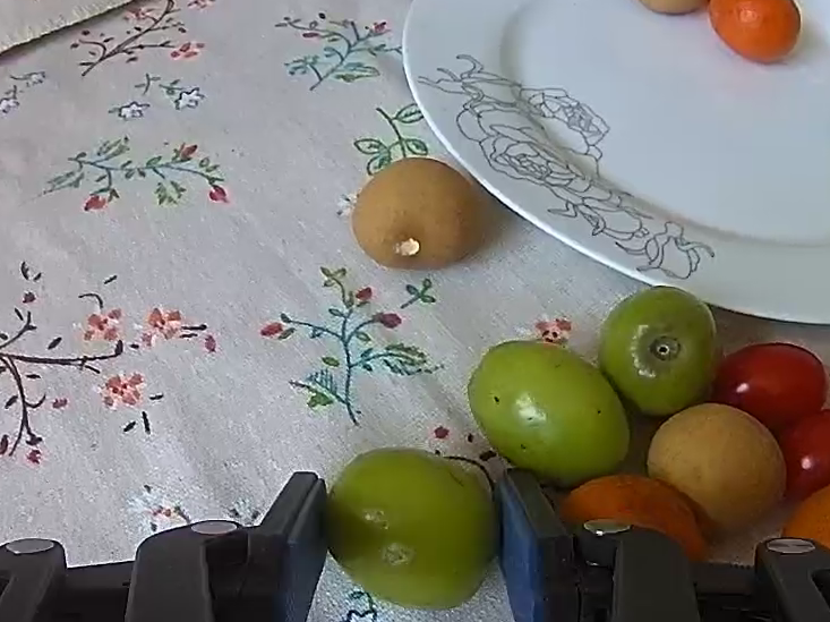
Prompt: Which direction, right or left, would a robot push the white plate at (684, 162) to get it to the green fruit at (539, 402)?
Response: left

Prompt: Compared to the brown round fruit at (419, 213), is the white plate at (684, 162) more to the left or to the right in this photo?
Response: right

Prompt: With the gripper camera view in mind, would the brown round fruit at (419, 213) be wider than 0.061 m? Yes or no?
Response: No.

Prompt: For moving the green fruit at (539, 402) to the brown round fruit at (419, 213), state the direction in the image: up or down.
Response: up

